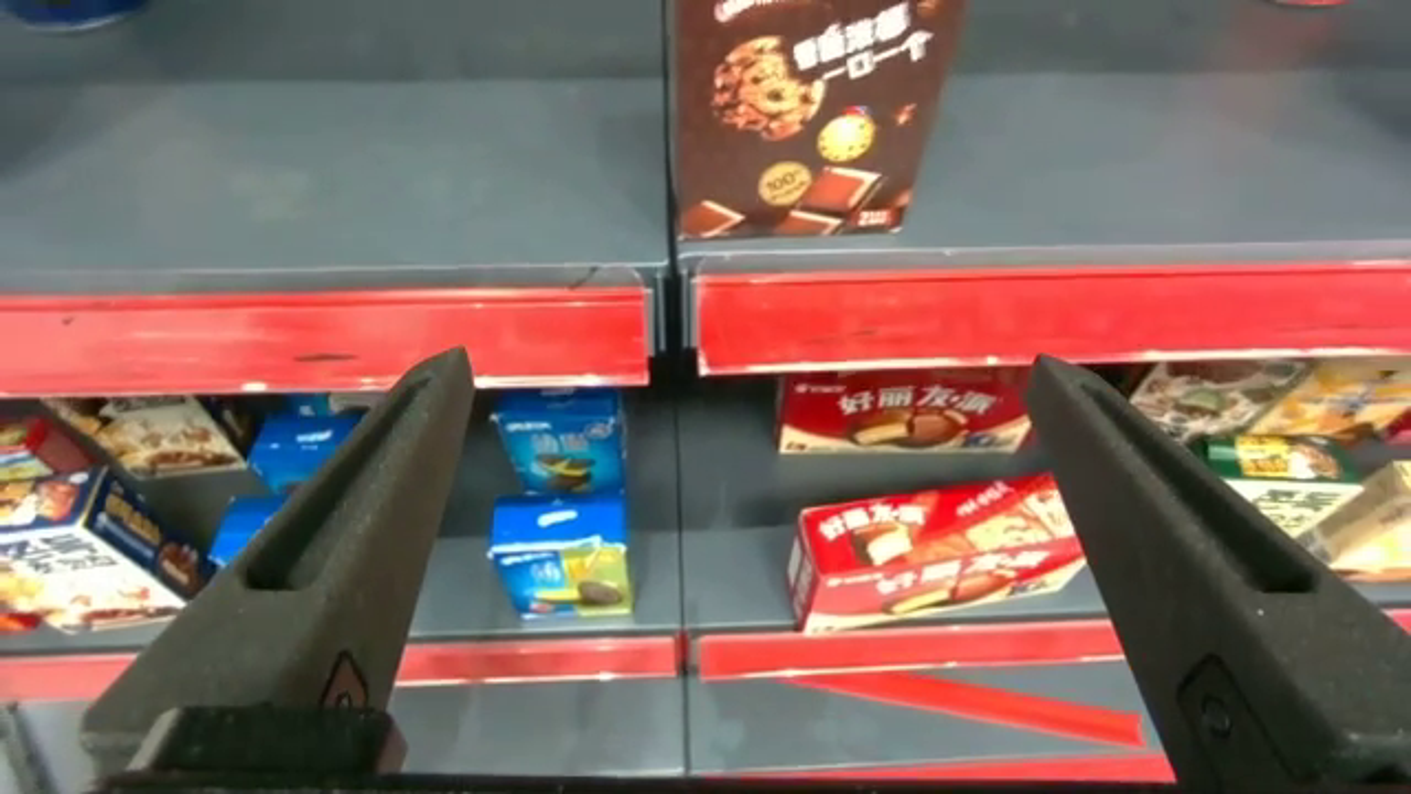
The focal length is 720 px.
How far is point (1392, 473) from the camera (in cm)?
51.2
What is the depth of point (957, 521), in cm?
52.7
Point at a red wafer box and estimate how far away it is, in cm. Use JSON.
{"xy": [918, 554], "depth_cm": 51.5}
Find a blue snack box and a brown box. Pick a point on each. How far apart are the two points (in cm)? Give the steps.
Blue snack box: at (556, 532), depth ≈ 51.0 cm
Brown box: at (810, 76), depth ≈ 22.6 cm
Difference across the image ≈ 24.0 cm
Depth difference = 51.0 - 22.6 = 28.4 cm
Straight-line distance = √(difference across the image² + depth difference²) = √(24.0² + 28.4²) = 37.2 cm
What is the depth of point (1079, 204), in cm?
29.2
